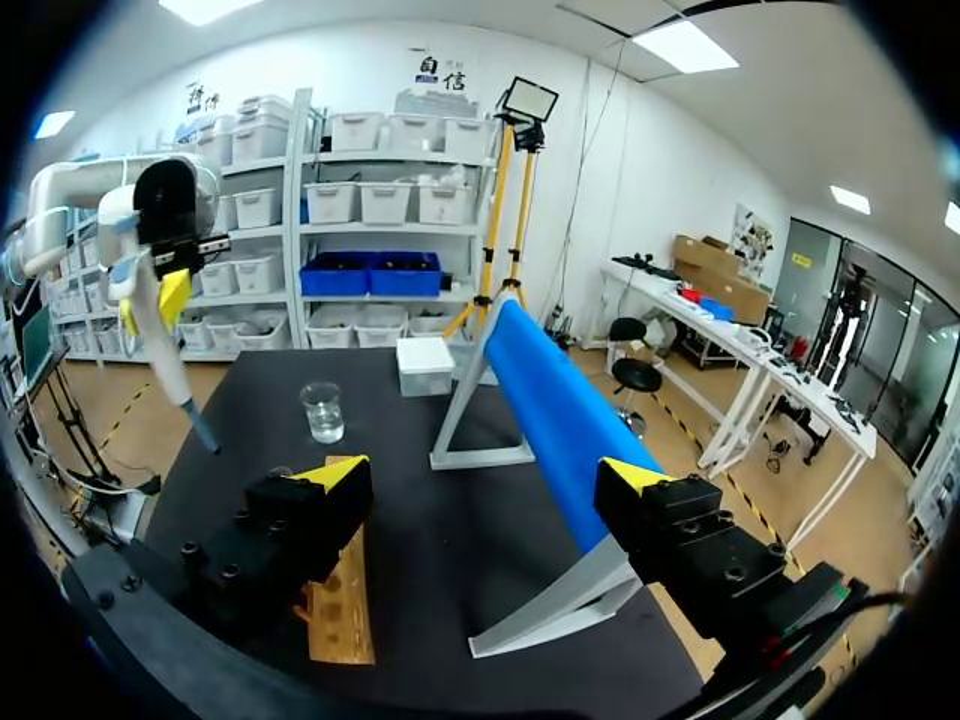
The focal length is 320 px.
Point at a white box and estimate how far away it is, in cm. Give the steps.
Position in the image: (425, 360)
Opposite edges: (397, 369), (453, 364)
Size in pixels = √((453 - 397)² + (369 - 364)²) = 56 px
Real size ≈ 10.6 cm
Distance from the camera = focal length × real size / size in pixels = 320 × 10.6 / 56 = 60.6 cm
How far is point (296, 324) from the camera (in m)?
1.745
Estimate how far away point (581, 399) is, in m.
0.195
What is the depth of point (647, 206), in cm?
252.2
